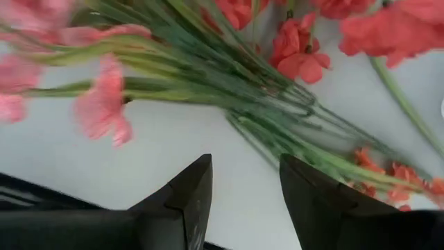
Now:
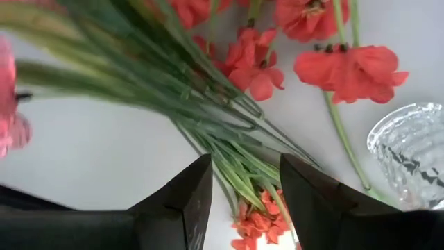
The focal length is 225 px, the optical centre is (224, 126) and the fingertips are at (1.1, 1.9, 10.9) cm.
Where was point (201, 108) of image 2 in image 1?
[256, 101]
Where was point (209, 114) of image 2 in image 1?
[264, 107]
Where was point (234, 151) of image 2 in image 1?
[294, 144]
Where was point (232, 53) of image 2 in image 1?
[277, 45]
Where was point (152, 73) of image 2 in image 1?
[213, 75]
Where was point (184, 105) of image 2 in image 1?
[240, 101]
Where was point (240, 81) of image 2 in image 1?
[288, 71]
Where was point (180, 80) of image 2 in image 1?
[236, 77]
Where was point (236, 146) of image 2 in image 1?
[294, 138]
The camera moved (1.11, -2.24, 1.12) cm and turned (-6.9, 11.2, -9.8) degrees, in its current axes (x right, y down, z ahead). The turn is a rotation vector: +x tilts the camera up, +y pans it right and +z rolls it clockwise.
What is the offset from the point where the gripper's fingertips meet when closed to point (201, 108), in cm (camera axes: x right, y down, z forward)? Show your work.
Same point in image 1: (256, 101)
Lens distortion: small
Without the rotation = (256, 101) rotated by (6.9, -11.2, 9.8) degrees = (218, 76)
Shift in y = 76 - 108 = -32 px
Pixels from centre = 76 - 126 = -50 px
Depth = (focal length × move down - pixels from centre × move ahead) / shift = (225 × (-2.24) - (-50) × 1.12) / (-32) = (-504 - (-56)) / (-32) = -448 / (-32) = 14.0 cm
Right of the camera = (x - centre x) × depth / focal length = (201 - 224) × 14.0 / 225 = -1.4 cm
Down from the camera = (y - centre y) × depth / focal length = (108 - 126) × 14.0 / 225 = -1.1 cm
Offset = (right, down, depth) - fingertips = (-1.4, -1.1, 14.0) - (1.1, 1.9, 10.9) = (-2.5, -3.0, 3.1) cm
Between the fingers? no
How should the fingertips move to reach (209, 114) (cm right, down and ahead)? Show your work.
Same point in image 1: (264, 107)
Lens distortion: small
Without the rotation = (264, 107) rotated by (6.9, -11.2, 9.8) degrees = (225, 83)
Shift in y = 83 - 114 = -31 px
Pixels from centre = 83 - 126 = -43 px
Depth = (focal length × move down - pixels from centre × move ahead) / shift = (225 × (-2.24) - (-43) × 1.12) / (-31) = (-504 - (-48.16)) / (-31) = -455.84 / (-31) = 14.7 cm
Right of the camera = (x - centre x) × depth / focal length = (209 - 224) × 14.7 / 225 = -1.0 cm
Down from the camera = (y - centre y) × depth / focal length = (114 - 126) × 14.7 / 225 = -0.8 cm
Offset = (right, down, depth) - fingertips = (-1.0, -0.8, 14.7) - (1.1, 1.9, 10.9) = (-2.1, -2.7, 3.8) cm
Between the fingers? no
